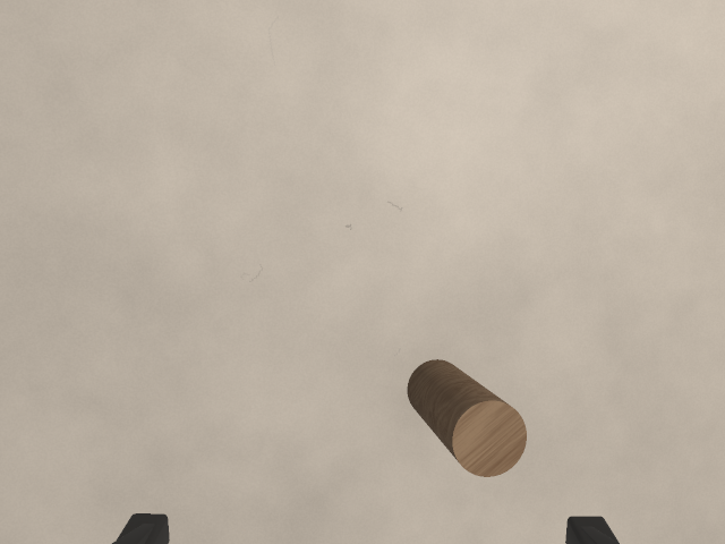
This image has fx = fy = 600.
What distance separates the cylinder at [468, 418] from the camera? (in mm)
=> 186 millimetres
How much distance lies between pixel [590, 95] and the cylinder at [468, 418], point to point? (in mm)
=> 148 millimetres
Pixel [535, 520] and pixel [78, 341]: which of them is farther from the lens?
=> pixel [535, 520]
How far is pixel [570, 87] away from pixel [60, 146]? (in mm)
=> 200 millimetres
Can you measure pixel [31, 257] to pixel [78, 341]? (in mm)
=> 35 millimetres
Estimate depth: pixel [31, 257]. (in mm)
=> 220 millimetres
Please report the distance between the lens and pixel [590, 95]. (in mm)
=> 249 millimetres
